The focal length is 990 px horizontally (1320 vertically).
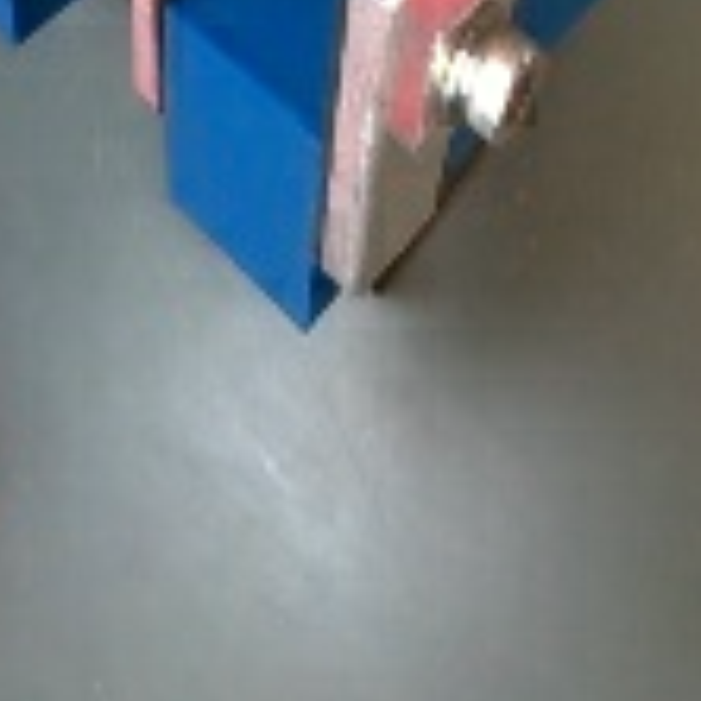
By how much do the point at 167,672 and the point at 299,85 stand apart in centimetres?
18.2

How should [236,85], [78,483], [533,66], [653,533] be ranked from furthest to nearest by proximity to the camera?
[78,483], [653,533], [236,85], [533,66]

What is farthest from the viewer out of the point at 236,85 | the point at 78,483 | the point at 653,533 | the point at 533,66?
the point at 78,483

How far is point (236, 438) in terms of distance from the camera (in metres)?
0.290

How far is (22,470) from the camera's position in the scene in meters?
0.300

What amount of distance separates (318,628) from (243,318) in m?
0.071

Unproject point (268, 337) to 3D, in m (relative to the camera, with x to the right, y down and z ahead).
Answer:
(-0.025, -0.003, 0.291)

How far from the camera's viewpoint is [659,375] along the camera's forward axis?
0.275 meters

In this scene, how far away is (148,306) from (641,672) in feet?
0.516

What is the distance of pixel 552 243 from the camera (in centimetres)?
28.1

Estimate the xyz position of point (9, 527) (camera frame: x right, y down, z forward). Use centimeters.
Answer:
(-10.7, 4.2, 29.9)

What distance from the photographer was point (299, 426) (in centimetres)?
28.8

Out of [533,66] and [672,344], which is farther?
[672,344]

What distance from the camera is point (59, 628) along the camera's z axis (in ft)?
0.968

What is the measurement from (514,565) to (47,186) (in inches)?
6.47

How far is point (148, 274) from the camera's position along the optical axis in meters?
0.297

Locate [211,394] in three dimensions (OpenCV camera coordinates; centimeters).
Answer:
(-4.2, 1.0, 29.3)

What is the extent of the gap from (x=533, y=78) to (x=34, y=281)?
0.218 meters

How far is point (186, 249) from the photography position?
0.971 ft

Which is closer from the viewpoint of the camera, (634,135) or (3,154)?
(634,135)

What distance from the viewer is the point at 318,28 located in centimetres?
15.1

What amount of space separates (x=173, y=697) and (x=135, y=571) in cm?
3.0

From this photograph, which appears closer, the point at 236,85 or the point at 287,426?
the point at 236,85
